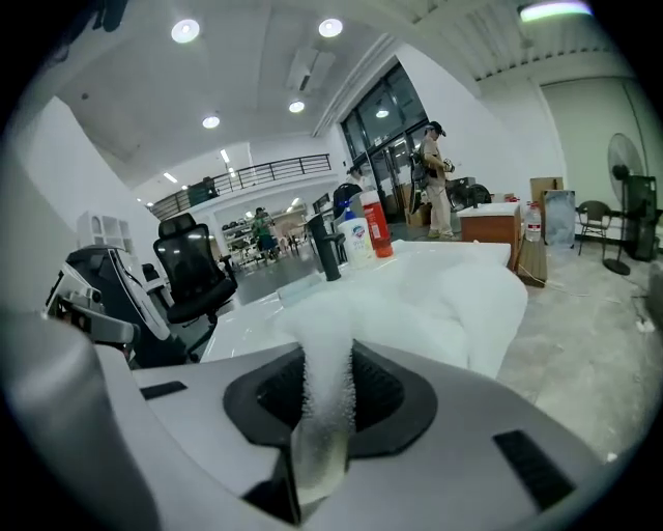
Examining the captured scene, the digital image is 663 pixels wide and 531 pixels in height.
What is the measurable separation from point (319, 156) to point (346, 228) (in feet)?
23.761

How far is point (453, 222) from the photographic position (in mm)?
2314

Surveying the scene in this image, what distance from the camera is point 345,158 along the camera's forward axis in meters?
5.497

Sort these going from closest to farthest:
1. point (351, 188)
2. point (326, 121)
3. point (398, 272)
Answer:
point (398, 272) < point (351, 188) < point (326, 121)

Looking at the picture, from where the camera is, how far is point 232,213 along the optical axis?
518.5 centimetres

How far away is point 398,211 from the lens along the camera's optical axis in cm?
478.4

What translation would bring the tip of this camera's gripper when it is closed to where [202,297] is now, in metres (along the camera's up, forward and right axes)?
(-0.182, 0.811, -0.934)

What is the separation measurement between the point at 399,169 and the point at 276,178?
14.901ft

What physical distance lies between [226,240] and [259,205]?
6.045ft

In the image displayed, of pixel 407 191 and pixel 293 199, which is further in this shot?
pixel 293 199

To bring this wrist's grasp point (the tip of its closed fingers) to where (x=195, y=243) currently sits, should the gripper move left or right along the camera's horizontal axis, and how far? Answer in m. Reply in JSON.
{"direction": "left", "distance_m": 1.210}

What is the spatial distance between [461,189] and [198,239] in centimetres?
359.9

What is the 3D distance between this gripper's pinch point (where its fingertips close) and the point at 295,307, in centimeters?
25.5

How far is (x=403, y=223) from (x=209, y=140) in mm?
7432

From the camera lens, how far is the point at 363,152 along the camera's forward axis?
197.81 inches

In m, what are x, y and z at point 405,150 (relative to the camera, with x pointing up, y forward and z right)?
(3.268, 3.668, 2.080)

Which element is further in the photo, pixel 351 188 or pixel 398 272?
pixel 351 188

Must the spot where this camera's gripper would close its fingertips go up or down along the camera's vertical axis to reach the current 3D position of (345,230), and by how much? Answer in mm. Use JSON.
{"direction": "up", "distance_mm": 151}

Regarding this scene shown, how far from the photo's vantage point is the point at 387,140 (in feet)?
12.696

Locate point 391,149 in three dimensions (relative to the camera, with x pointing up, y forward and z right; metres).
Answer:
(3.563, 4.047, 1.797)

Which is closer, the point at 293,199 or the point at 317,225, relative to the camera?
the point at 317,225

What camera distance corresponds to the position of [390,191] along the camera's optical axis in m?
4.779

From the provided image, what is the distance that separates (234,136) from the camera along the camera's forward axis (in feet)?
13.973

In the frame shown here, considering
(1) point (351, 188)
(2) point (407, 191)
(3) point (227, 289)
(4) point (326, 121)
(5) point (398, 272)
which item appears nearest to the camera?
(5) point (398, 272)

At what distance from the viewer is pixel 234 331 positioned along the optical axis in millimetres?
308

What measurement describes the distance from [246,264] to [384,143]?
649.2 centimetres

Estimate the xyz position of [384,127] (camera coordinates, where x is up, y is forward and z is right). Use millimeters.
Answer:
(4349, 3854, 1633)
